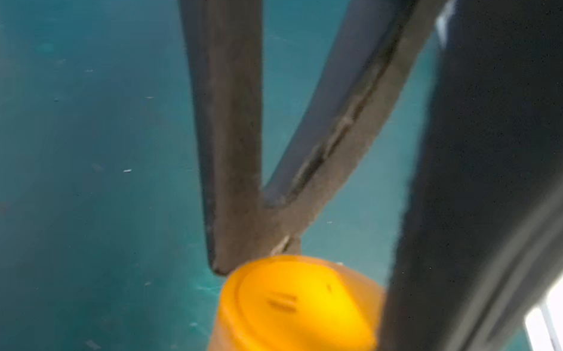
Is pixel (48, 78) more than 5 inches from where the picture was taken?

Yep

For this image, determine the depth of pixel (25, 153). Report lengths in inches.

Roughly 9.0 inches

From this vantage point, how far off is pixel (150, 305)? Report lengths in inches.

Roughly 7.5 inches

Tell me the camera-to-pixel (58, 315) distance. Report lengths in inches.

Roughly 7.1 inches

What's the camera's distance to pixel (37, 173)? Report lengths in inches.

Roughly 8.8 inches

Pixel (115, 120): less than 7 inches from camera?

Nope

